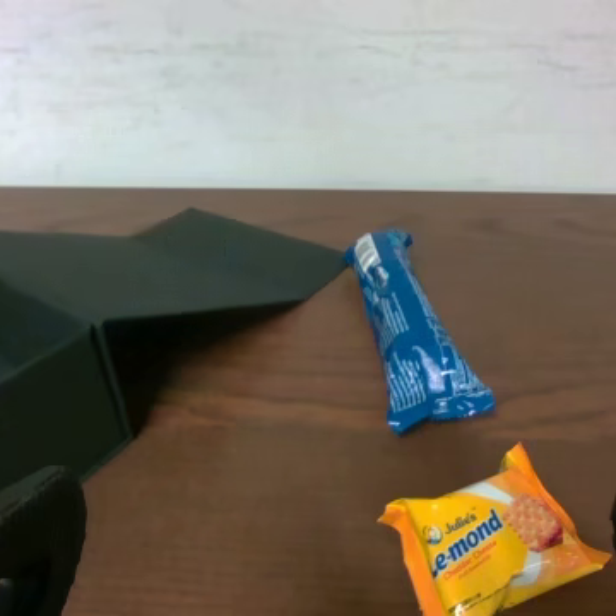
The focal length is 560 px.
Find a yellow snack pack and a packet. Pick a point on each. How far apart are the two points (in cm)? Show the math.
Yellow snack pack: pixel (495, 548), depth ≈ 23.1 cm
Packet: pixel (435, 387), depth ≈ 30.0 cm
Offset in the image plane ≈ 5.9 cm
Depth offset = 30.0 − 23.1 = 6.9 cm
Straight-line distance = √(offset in the image plane² + depth offset²) = √(5.9² + 6.9²) = 9.1 cm
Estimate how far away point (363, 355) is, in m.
0.368
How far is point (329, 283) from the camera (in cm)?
44.3
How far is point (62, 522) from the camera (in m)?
0.091
